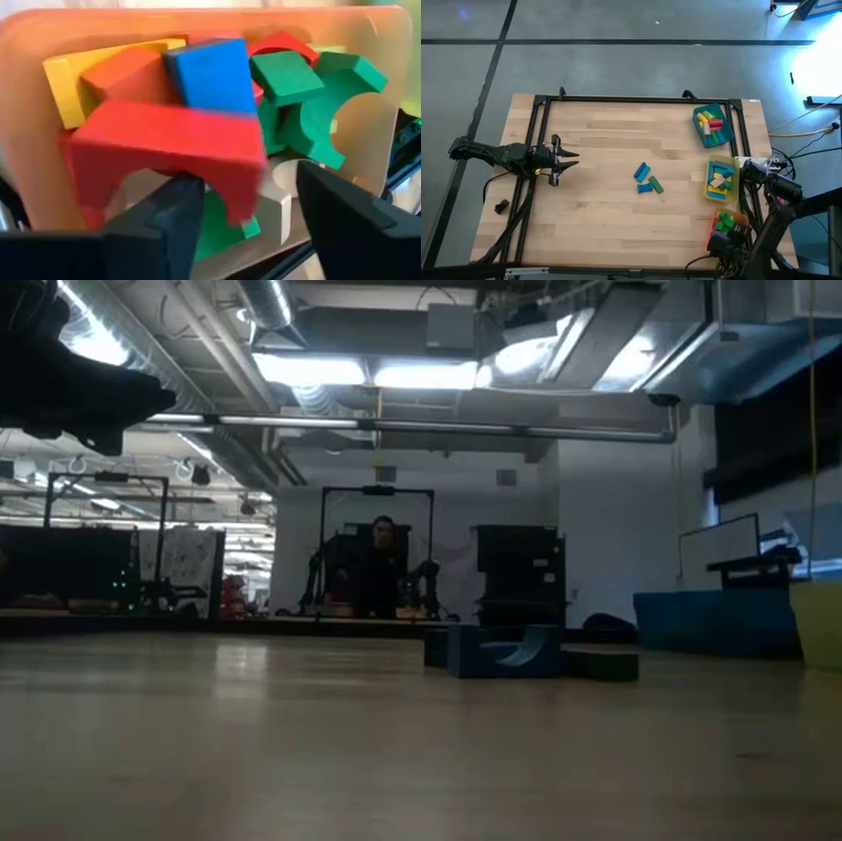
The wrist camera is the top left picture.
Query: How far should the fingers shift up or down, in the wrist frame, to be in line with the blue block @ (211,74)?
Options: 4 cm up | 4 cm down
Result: 4 cm up
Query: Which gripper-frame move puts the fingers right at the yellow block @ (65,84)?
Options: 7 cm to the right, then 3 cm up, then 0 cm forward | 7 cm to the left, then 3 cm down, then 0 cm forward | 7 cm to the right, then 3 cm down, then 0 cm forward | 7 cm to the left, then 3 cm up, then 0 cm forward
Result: 7 cm to the left, then 3 cm up, then 0 cm forward
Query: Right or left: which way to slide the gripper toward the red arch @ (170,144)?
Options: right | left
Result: left
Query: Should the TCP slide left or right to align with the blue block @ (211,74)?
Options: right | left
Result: left
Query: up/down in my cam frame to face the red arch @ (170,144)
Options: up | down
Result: up
